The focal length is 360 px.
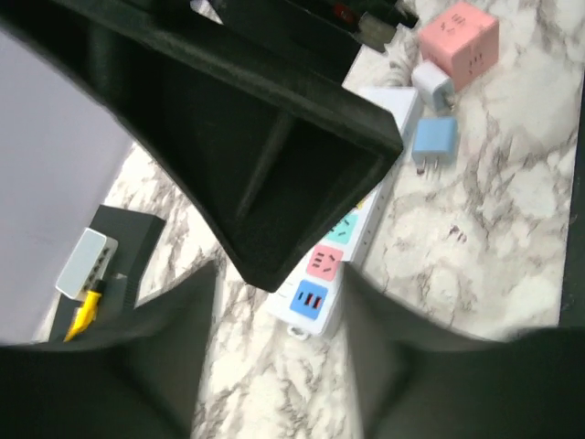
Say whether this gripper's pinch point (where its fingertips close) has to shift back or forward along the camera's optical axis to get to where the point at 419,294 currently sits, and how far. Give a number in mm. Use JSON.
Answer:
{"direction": "forward", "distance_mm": 204}

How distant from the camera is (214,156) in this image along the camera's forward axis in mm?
96

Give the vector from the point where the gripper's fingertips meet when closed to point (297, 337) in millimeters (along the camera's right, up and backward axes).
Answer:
(9, -105, -241)

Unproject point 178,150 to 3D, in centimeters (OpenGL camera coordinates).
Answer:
(-3.1, 2.0, -9.5)

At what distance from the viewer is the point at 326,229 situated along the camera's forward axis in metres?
0.102

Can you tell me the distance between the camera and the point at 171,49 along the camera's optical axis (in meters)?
0.067

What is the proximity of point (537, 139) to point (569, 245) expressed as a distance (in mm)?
114

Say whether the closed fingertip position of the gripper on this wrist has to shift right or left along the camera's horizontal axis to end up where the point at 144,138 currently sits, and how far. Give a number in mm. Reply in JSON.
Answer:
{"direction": "left", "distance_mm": 30}

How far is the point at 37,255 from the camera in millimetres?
605

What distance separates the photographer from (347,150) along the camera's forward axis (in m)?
0.090

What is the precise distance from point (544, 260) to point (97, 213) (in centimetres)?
64.8

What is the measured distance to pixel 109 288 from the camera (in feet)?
1.742

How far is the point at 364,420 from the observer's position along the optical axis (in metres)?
0.095

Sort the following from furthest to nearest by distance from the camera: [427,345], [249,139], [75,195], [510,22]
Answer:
1. [75,195]
2. [510,22]
3. [249,139]
4. [427,345]

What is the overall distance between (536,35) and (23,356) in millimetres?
527

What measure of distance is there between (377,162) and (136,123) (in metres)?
0.057

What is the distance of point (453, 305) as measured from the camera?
335 mm

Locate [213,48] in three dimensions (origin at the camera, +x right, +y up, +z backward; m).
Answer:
(-0.016, 0.034, -0.068)

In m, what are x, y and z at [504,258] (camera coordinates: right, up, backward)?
(0.194, -0.032, -0.331)

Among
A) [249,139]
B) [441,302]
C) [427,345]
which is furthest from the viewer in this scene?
[441,302]

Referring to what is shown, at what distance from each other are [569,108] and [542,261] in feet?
0.539

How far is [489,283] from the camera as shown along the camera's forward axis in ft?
1.080

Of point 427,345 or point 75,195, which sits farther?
point 75,195

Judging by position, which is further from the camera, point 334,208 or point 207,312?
point 207,312

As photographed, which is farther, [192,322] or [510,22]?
[510,22]

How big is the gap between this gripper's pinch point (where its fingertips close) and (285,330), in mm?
274
